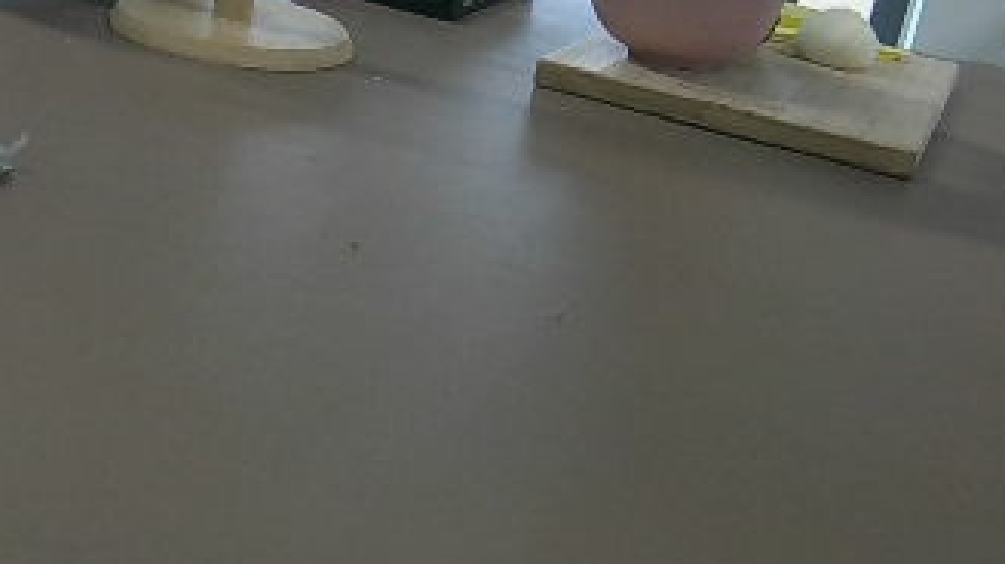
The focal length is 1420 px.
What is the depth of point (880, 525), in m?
0.44
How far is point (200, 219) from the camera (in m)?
0.59
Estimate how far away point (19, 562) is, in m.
0.35
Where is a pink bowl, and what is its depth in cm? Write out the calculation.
Pixel: (687, 26)
Endpoints: (592, 4), (760, 39)
Span in pixels = √((760 − 592)² + (39 − 4)²) = 172 px
Actual span ≈ 10.8 cm
Depth = focal length × actual span / span in pixels = 1420 × 10.8 / 172 = 89.2 cm
